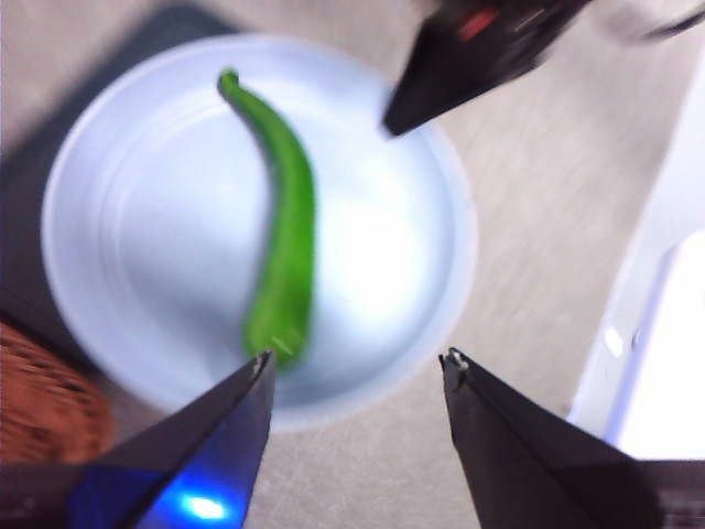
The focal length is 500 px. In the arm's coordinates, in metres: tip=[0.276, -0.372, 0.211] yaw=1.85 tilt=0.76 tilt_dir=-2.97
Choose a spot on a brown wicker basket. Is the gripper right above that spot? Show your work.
Brown wicker basket: pixel (55, 416)
Going straight down, the gripper lands at: (332, 431)
Offset right in the picture ≈ -0.147 m
Offset up in the picture ≈ 0.005 m
Picture right, in the arm's axes = (cos(yaw), sin(yaw)) = (cos(1.85), sin(1.85)) = (-0.276, 0.961)
Picture up, in the arm's axes = (-sin(yaw), cos(yaw)) = (-0.961, -0.276)
Move = offset right × picture right + offset up × picture up = -0.147 × (-0.276, 0.961) + 0.005 × (-0.961, -0.276) = (0.036, -0.143) m
New position = tip + move = (0.276, -0.372) + (0.036, -0.143) = (0.312, -0.515) m
Length of the move = √(0.036² + (-0.143)²) = 0.147 m
Lined up (within 0.02 m)? 0.147 ≥ 0.02, so no
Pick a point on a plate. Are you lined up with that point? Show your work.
Plate: pixel (388, 300)
Going straight down, the gripper lands at: (332, 431)
Offset right in the picture ≈ 0.038 m
Offset up in the picture ≈ 0.085 m
Picture right, in the arm's axes = (cos(yaw), sin(yaw)) = (cos(1.85), sin(1.85)) = (-0.276, 0.961)
Picture up, in the arm's axes = (-sin(yaw), cos(yaw)) = (-0.961, -0.276)
Move = offset right × picture right + offset up × picture up = 0.038 × (-0.276, 0.961) + 0.085 × (-0.961, -0.276) = (-0.092, 0.013) m
New position = tip + move = (0.276, -0.372) + (-0.092, 0.013) = (0.184, -0.359) m
Length of the move = √((-0.092)² + 0.013²) = 0.093 m
Lined up (within 0.02 m)? 0.093 ≥ 0.02, so no
